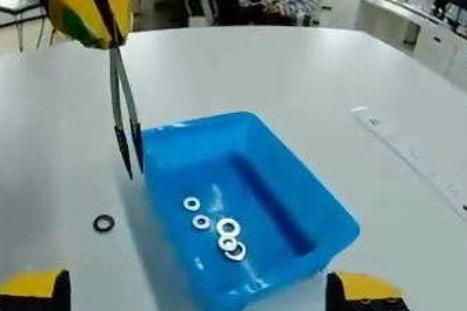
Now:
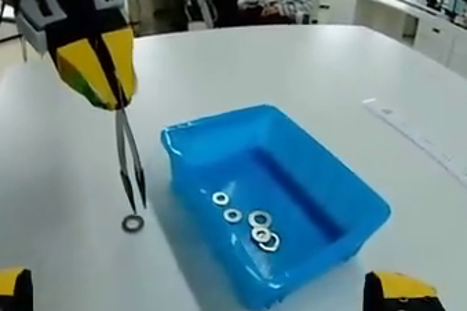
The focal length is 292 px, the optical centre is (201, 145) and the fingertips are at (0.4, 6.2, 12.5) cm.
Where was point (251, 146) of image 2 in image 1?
[229, 152]
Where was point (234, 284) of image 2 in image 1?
[196, 292]
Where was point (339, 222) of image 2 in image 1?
[309, 236]
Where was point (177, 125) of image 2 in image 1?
[157, 128]
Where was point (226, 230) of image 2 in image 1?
[193, 237]
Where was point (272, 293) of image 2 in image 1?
[231, 304]
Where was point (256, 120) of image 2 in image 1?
[235, 127]
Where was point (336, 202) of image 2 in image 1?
[307, 216]
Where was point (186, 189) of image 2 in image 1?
[157, 193]
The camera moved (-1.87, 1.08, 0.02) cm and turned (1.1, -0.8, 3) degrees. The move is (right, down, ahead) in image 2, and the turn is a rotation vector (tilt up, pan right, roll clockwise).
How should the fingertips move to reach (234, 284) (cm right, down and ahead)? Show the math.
In image 1: (196, 292)
Lens distortion: too large to triangulate
Depth by eye ≈ 18.6 cm
Right of the camera ≈ 2.3 cm
Down from the camera ≈ 9.7 cm
From the fingertips = (right, down, depth) - fingertips = (2.3, 9.7, 18.6) - (0.4, 6.2, 12.5) = (1.9, 3.5, 6.1) cm
If I closed now, would that point be between the fingertips? no
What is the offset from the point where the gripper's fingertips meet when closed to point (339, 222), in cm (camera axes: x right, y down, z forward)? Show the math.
In image 1: (309, 236)
Lens distortion: too large to triangulate
Depth by eye ≈ 22.2 cm
Right of the camera ≈ 11.8 cm
Down from the camera ≈ 6.6 cm
From the fingertips = (right, down, depth) - fingertips = (11.8, 6.6, 22.2) - (0.4, 6.2, 12.5) = (11.4, 0.4, 9.7) cm
If I closed now, would that point be between the fingertips? no
